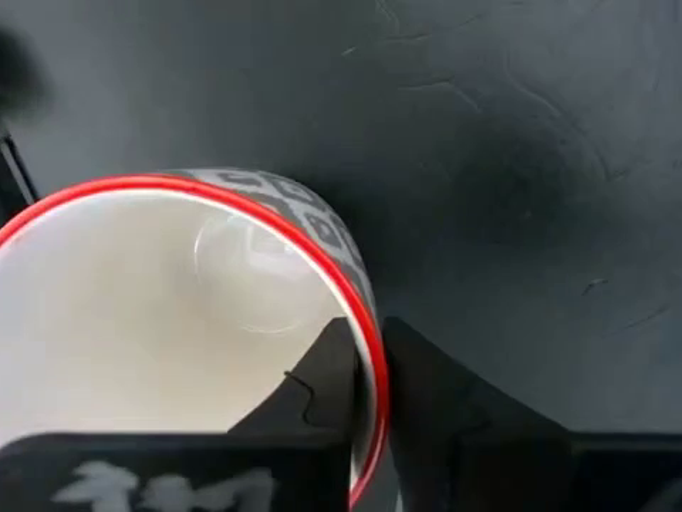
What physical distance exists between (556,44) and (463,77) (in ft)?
0.095

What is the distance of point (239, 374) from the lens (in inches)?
5.90

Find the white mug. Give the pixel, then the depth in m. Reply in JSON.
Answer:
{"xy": [134, 334], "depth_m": 0.138}

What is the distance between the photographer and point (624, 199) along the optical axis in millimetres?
151

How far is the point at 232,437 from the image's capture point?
0.034 meters

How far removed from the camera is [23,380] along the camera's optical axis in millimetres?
111

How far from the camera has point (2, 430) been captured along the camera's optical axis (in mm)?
105

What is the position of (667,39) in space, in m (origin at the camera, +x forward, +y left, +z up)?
(0.137, -0.094, 0.063)

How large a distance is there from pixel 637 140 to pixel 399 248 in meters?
0.084

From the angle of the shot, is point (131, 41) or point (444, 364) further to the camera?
point (131, 41)

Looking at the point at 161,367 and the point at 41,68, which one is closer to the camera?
the point at 161,367

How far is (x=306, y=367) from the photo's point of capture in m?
0.077

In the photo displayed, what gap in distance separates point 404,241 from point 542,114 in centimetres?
6.4

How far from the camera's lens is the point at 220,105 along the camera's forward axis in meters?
0.191

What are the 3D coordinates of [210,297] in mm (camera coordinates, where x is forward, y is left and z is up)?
(158, 46, -15)

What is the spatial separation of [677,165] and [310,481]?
0.158m

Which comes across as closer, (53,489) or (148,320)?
(53,489)

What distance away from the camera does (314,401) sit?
6.5 cm
